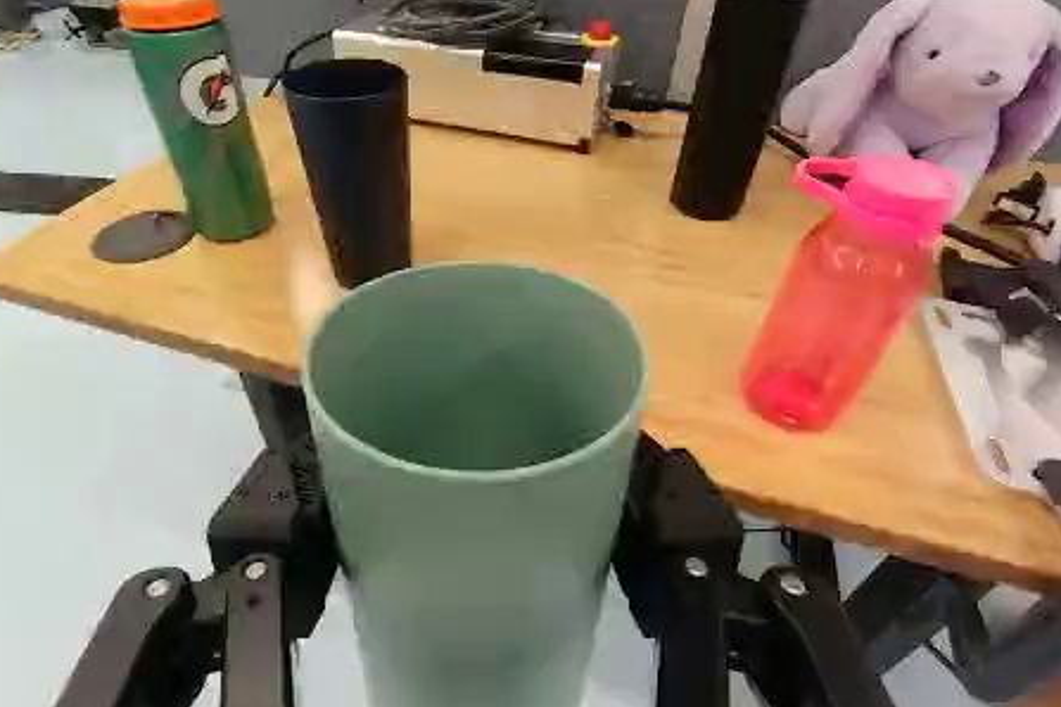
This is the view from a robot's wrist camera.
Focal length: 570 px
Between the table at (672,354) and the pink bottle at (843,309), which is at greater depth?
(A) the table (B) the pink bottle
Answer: A
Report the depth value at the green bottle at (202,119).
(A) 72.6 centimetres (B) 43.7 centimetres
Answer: B
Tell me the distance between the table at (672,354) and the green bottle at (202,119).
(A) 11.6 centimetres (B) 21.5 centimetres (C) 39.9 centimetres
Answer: C
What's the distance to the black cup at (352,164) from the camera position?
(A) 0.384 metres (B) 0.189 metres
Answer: A
